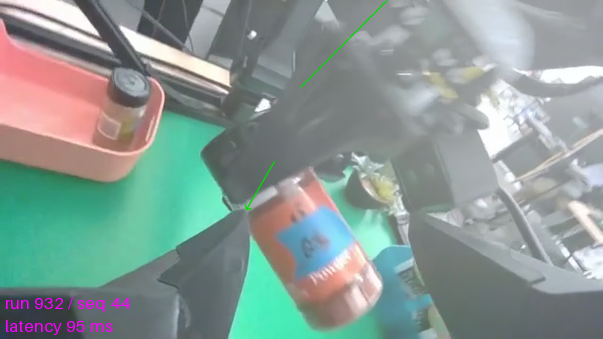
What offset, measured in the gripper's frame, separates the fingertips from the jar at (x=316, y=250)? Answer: Left by 0.6 cm, down by 3.1 cm, forward by 2.8 cm.
